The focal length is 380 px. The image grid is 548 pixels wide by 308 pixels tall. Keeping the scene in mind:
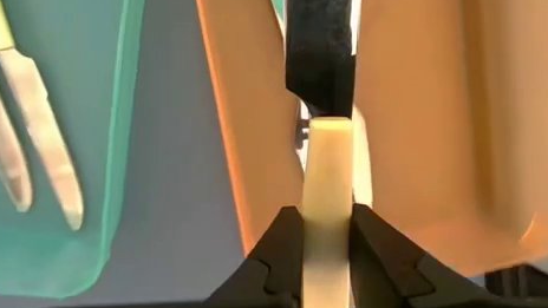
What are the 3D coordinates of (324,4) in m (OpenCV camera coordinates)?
(0.011, -0.033, 0.086)

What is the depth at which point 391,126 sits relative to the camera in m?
0.26

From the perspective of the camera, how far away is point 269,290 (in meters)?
0.06

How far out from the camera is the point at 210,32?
0.23m

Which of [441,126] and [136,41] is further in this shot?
[441,126]

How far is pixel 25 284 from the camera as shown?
0.578ft

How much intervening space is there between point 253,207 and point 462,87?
16.9 cm

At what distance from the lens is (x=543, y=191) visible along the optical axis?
230 millimetres

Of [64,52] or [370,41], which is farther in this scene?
[370,41]

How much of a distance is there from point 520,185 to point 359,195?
105 millimetres

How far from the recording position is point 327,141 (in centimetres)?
9.3

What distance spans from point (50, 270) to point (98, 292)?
59 mm

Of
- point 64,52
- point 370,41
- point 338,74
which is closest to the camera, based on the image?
point 338,74

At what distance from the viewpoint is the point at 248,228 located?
0.815 feet

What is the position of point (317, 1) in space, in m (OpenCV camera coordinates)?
(0.010, -0.034, 0.087)

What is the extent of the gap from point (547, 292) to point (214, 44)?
30.6cm

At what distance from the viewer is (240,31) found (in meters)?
0.24

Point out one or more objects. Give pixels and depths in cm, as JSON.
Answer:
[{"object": "pale yellow utensil", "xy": [327, 181], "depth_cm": 9.4}, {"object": "orange tray", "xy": [463, 98], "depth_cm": 26.8}]
